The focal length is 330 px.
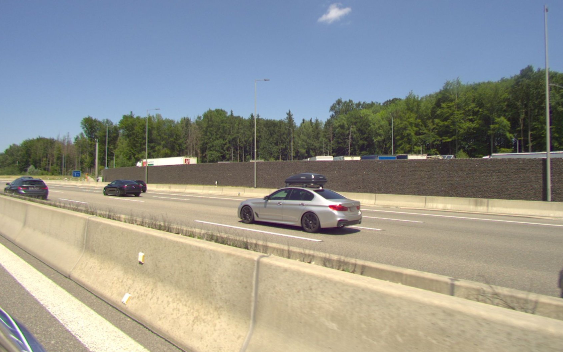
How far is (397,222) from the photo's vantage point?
890 centimetres

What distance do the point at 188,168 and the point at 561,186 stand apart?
39.9 metres

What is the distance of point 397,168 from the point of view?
26825 millimetres

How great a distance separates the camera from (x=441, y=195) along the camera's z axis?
2459cm

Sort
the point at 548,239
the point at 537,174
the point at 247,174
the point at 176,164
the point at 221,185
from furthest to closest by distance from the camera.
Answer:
1. the point at 176,164
2. the point at 221,185
3. the point at 247,174
4. the point at 537,174
5. the point at 548,239

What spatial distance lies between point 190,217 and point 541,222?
16.2m

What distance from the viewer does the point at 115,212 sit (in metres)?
16.2

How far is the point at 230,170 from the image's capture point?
4057cm

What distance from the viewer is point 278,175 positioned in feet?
116

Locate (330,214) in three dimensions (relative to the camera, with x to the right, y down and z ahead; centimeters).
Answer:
(147, 113, 1019)

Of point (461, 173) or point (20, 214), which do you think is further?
point (461, 173)

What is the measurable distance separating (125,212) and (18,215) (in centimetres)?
894

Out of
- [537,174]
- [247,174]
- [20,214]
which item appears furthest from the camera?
[247,174]

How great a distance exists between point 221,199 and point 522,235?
23.1 m

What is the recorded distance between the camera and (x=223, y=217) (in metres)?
14.9

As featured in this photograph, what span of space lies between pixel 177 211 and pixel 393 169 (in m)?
17.6

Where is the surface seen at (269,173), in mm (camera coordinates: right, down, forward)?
(-1338, -290, 36353)

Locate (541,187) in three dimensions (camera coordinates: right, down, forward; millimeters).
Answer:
(16131, 690, 20731)

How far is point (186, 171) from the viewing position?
1850 inches

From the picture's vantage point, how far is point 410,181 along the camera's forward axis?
1029 inches

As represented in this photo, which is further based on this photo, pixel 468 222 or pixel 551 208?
pixel 551 208

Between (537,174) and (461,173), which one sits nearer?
(537,174)

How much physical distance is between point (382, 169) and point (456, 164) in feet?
18.4
